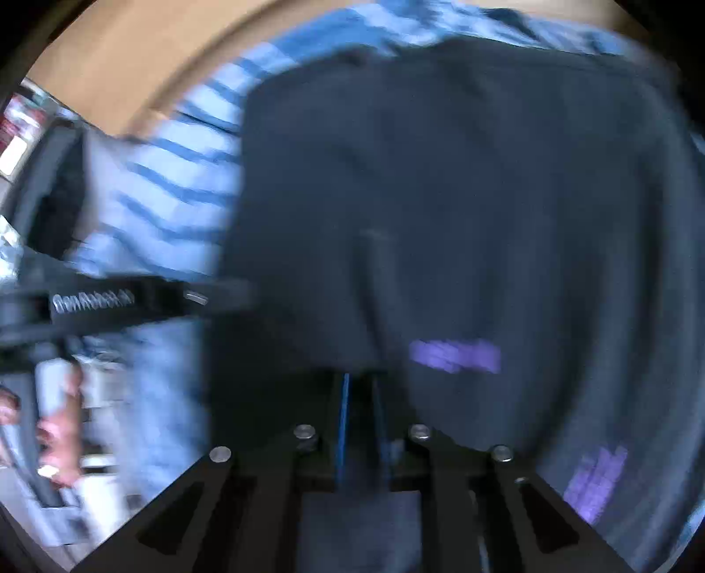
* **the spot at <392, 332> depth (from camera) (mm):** 123
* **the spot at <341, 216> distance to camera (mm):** 136
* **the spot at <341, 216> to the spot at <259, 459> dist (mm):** 116
